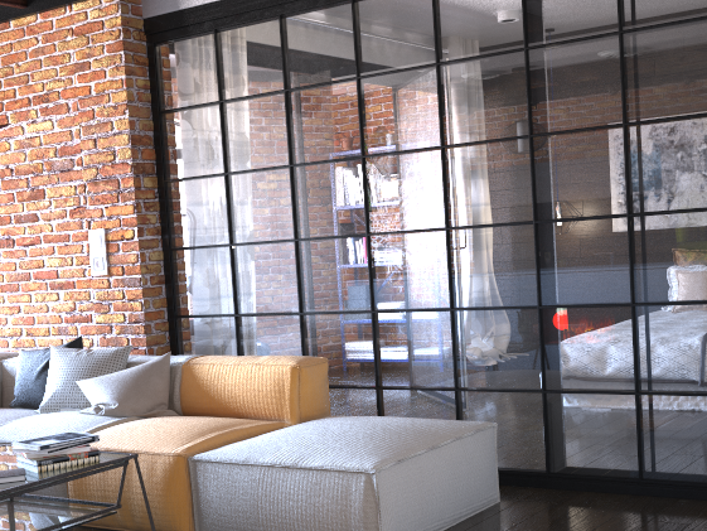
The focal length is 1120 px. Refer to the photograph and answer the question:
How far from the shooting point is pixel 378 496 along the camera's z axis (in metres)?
3.97

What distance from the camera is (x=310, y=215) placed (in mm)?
5646

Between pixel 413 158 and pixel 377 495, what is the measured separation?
1898 mm

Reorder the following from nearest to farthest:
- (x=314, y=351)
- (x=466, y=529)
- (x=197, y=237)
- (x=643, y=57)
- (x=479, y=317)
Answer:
(x=466, y=529)
(x=643, y=57)
(x=479, y=317)
(x=314, y=351)
(x=197, y=237)

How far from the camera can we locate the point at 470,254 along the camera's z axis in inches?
204

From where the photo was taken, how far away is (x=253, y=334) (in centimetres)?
588

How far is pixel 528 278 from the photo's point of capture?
5.05m

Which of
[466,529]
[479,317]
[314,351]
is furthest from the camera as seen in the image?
[314,351]

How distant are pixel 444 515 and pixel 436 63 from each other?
208 cm

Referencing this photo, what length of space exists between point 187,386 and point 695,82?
2643 mm

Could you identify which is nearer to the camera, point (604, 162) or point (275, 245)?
point (604, 162)

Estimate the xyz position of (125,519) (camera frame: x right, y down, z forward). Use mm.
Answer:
(-956, 1062, 4583)

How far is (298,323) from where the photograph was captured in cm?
572

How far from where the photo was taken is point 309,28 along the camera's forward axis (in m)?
5.59

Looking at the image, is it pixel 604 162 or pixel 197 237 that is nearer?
pixel 604 162

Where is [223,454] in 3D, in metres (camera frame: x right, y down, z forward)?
(-0.52, 0.75, 4.38)

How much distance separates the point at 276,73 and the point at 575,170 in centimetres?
166

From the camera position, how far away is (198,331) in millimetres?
6078

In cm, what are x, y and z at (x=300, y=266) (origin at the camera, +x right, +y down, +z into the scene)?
(-27, 1, 570)

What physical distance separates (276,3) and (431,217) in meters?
1.37

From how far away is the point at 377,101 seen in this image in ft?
17.7

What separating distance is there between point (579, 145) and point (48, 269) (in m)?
3.16
